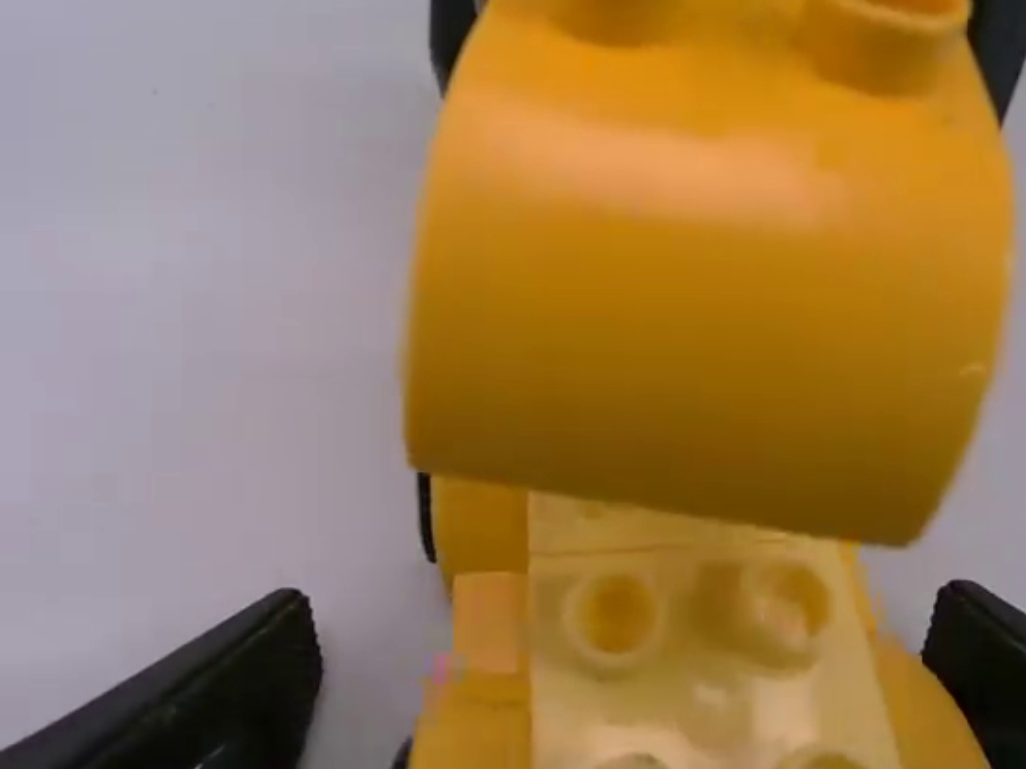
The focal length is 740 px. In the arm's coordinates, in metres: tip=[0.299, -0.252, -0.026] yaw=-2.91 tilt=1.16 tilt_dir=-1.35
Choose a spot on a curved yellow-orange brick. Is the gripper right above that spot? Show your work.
Curved yellow-orange brick: pixel (700, 314)
Going straight down, the gripper lands at: (624, 626)
Error right in the image ≈ 0.003 m
Error up in the image ≈ -0.008 m, ignoring height (the point only appears above the landing spot because of the viewpoint)
Image right, in the arm's axes = (cos(yaw), sin(yaw)) = (cos(-2.91), sin(-2.91)) = (-0.973, -0.230)
Image up, in the arm's axes = (-sin(yaw), cos(yaw)) = (0.230, -0.973)
Move = error right · image right + error up · image up = 0.003 · (-0.973, -0.230) + (-0.008) · (0.230, -0.973) = (-0.005, 0.007) m
Goal = tip + move = (0.299, -0.252) + (-0.005, 0.007) = (0.294, -0.245) m
Distance to move = √((-0.005)² + 0.007²) = 0.009 m
Lined up (within 0.02 m)? 0.009 < 0.02, so yes
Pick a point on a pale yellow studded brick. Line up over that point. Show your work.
Pale yellow studded brick: pixel (707, 711)
Going straight down, the gripper lands at: (624, 626)
Error right in the image ≈ 0.006 m
Error up in the image ≈ -0.018 m
Image right, in the arm's axes = (cos(yaw), sin(yaw)) = (cos(-2.91), sin(-2.91)) = (-0.973, -0.230)
Image up, in the arm's axes = (-sin(yaw), cos(yaw)) = (0.230, -0.973)
Move = error right · image right + error up · image up = 0.006 · (-0.973, -0.230) + (-0.018) · (0.230, -0.973) = (-0.010, 0.016) m
Goal = tip + move = (0.299, -0.252) + (-0.010, 0.016) = (0.289, -0.236) m
Distance to move = √((-0.010)² + 0.016²) = 0.019 m
Lined up before the move (within 0.02 m)? 0.019 < 0.02, so yes
